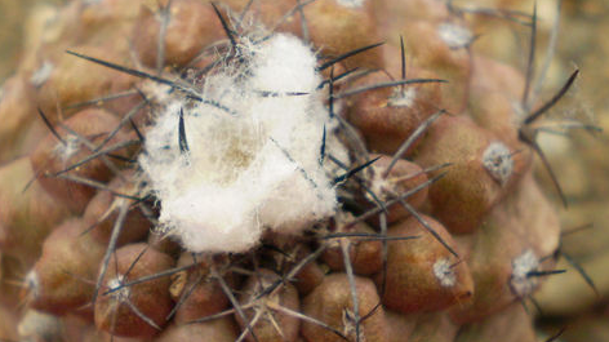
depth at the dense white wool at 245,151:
0.107 m
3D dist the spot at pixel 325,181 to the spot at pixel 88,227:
0.023 m
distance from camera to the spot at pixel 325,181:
0.107 m
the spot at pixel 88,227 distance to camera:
0.114 m
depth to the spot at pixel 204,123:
0.107 m
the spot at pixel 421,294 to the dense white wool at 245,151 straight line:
0.021 m
